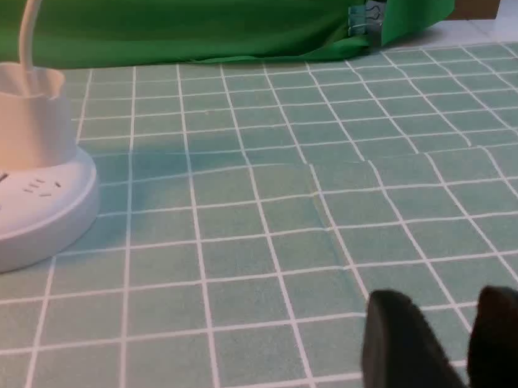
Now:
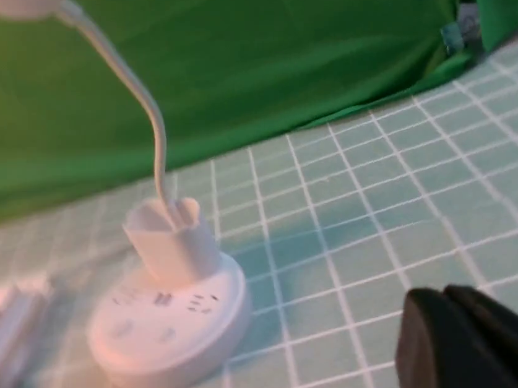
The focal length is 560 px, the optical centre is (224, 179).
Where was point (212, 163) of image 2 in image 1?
[90, 72]
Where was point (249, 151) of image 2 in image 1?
[134, 70]
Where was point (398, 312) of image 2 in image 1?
[249, 236]
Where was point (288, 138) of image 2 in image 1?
[177, 69]
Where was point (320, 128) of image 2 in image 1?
[212, 67]
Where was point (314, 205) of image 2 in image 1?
[187, 132]
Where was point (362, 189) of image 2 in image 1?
[239, 128]
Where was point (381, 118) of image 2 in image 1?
[273, 74]
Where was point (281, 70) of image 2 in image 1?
out of view
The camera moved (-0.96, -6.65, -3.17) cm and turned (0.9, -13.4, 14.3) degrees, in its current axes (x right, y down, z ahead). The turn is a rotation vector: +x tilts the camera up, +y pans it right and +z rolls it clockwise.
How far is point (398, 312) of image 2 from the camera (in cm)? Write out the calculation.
Same point in image 1: (249, 236)
Lens distortion: small
With the camera's turn undone = (249, 236) rotated by (-0.9, 13.4, -14.3) degrees = (398, 222)
Disparity in y = 222 - 312 = -90 px
Pixels from centre = 222 - 179 = 43 px
Depth = (focal length * move down - pixels from centre * move ahead) / disparity = (560 * (-6.65) - 43 * (-3.17)) / (-90) = (-3724 - (-136.31)) / (-90) = -3587.69 / (-90) = 39.9 cm
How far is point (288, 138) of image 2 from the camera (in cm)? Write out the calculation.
Same point in image 1: (177, 69)
Lens distortion: small
With the camera's turn undone = (177, 69) rotated by (-0.9, 13.4, -14.3) degrees = (282, 76)
Disparity in y = 76 - 138 = -62 px
Pixels from centre = 76 - 179 = -103 px
Depth = (focal length * move down - pixels from centre * move ahead) / disparity = (560 * (-6.65) - (-103) * (-3.17)) / (-62) = (-3724 - 326.51) / (-62) = -4050.51 / (-62) = 65.3 cm
